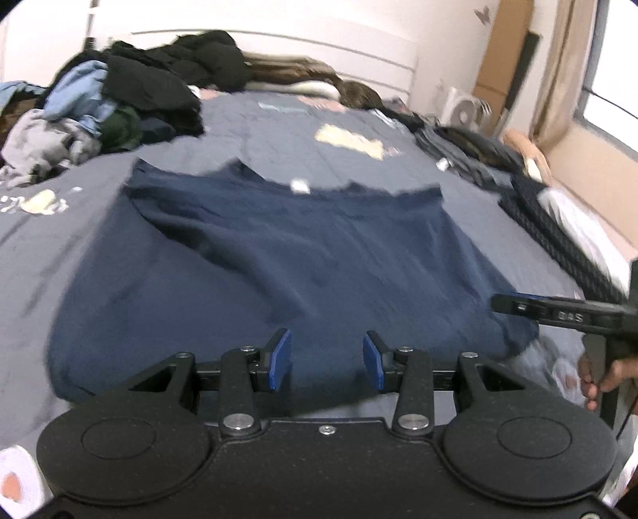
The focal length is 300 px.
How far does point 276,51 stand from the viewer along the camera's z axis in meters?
1.310

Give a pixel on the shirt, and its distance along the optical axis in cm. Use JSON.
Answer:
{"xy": [279, 260], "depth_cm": 26.5}

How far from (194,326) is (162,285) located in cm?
5.1

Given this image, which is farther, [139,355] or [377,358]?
[139,355]

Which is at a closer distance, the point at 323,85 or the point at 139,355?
the point at 139,355

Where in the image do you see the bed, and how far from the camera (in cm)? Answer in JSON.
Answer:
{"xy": [415, 176], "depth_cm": 66.7}

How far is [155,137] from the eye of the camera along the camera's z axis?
50.9 centimetres

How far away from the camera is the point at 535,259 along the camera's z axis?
0.488m

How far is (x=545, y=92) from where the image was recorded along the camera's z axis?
3.782ft

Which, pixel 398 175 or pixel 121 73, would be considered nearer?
pixel 121 73

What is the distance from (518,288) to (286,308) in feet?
1.192

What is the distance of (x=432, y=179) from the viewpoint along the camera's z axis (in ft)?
2.241

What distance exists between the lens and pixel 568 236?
1.585 ft

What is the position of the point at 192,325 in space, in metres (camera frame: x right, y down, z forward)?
(-0.103, 0.047, 0.211)

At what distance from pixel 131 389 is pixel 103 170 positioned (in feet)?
1.625

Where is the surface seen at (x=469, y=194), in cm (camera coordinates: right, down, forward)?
(35.2, -17.1, 66.6)

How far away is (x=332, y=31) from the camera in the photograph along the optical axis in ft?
4.343

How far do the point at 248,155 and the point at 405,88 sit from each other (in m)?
1.608

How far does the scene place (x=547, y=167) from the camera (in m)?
1.145
